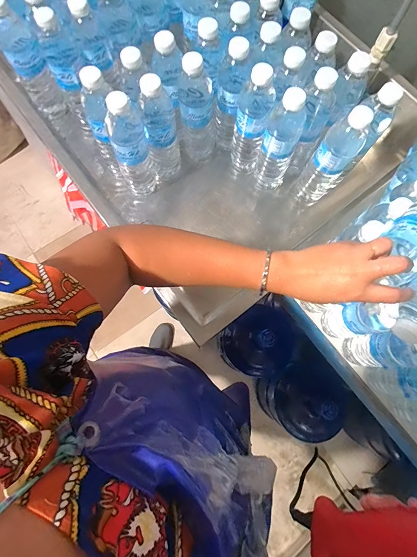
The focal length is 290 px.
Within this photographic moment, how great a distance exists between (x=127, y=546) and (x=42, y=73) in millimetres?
737

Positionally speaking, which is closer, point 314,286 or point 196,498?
point 196,498

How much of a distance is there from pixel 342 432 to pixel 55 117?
1.549 meters

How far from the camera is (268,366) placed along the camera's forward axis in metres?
1.057

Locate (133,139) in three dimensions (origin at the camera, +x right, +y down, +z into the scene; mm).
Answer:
(-122, -225, 477)

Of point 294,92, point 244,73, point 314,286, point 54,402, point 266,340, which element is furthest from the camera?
point 266,340

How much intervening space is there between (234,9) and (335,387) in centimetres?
98.7

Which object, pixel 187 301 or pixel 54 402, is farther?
pixel 187 301

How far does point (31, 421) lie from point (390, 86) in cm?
58.5

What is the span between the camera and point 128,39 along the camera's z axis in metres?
0.574

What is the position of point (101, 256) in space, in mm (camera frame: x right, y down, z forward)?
(-116, -24, 320)

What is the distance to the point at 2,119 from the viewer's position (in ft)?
4.961

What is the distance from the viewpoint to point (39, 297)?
0.238 metres

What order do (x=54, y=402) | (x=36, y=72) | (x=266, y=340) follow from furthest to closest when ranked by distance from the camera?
1. (x=266, y=340)
2. (x=36, y=72)
3. (x=54, y=402)

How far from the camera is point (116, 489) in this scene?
0.200 metres

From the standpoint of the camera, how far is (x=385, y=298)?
0.326 meters

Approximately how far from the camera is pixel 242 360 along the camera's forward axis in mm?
1077

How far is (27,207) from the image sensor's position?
5.283 ft

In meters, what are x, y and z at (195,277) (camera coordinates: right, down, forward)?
(-0.015, -0.001, 0.362)

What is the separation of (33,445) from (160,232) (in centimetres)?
24.4

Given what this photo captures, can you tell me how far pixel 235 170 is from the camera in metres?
0.625

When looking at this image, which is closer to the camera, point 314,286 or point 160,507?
point 160,507

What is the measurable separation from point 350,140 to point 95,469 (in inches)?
20.69
